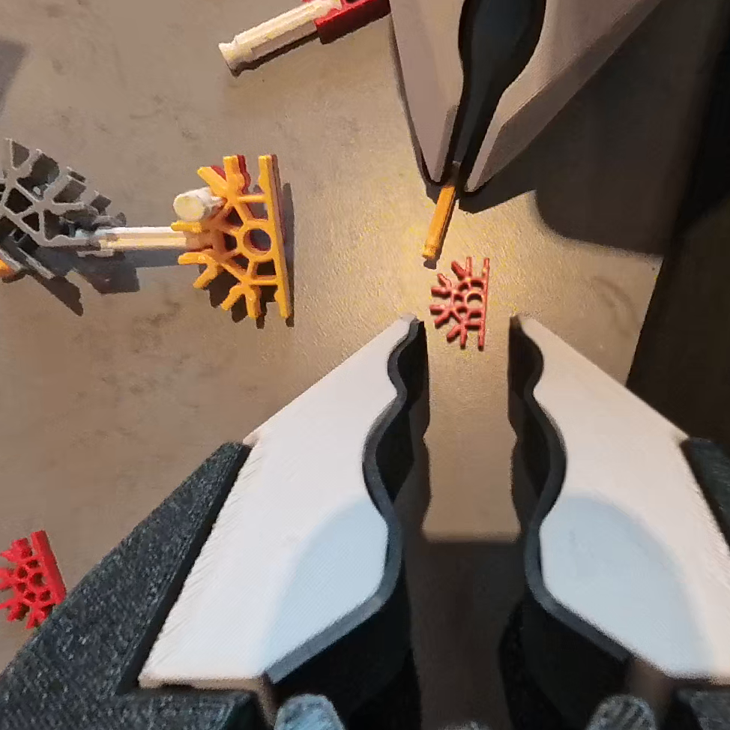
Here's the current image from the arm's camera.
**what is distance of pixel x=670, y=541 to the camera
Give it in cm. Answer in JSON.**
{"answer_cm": 7.1}

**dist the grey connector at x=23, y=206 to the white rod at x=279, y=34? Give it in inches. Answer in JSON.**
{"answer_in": 2.9}

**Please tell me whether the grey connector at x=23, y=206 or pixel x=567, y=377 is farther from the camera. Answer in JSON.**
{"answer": "grey connector at x=23, y=206"}

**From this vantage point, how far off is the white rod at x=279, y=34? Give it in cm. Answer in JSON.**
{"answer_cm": 16.4}

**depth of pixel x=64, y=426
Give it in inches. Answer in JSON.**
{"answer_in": 6.6}

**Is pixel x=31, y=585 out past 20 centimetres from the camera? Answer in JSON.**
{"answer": false}

